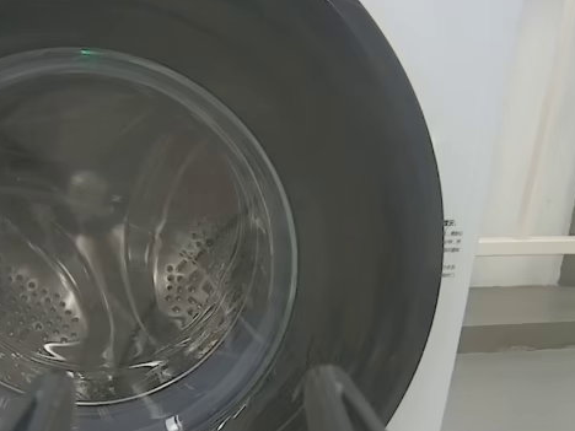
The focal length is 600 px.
[request] Can you tell how far point (361, 284) is from the camera? Answer in m.
[reply] I'd estimate 0.43m.
[request] Point (492, 281) is how far from the camera? Answer in m.
[reply] Looks like 1.69m.
[request] Can you see whether point (538, 349) or point (232, 75) is farther from the camera?
[reply] The farther one is point (538, 349).
[request] Of point (568, 135) and point (414, 38), which one is farther from the camera?
[reply] I'd go with point (568, 135).
[request] Give me the depth of point (546, 306). Answer in m.
[reply] I'd say 1.59m.
[request] Point (414, 38) to point (546, 306), how far? Answer in m.
[reply] Best guess: 1.33m.
[request] How far from point (538, 349) is point (232, 75)? Answer in m.
[reply] Approximately 1.31m.
